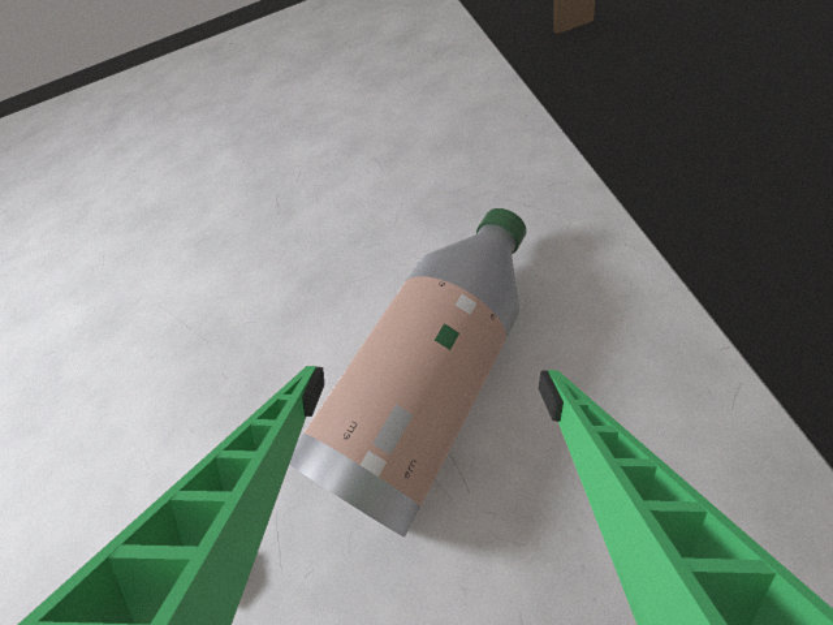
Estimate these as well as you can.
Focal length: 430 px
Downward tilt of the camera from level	52 degrees
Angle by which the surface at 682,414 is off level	0 degrees
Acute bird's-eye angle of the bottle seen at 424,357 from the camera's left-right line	60 degrees
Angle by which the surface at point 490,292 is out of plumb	45 degrees
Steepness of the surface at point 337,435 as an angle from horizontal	4 degrees
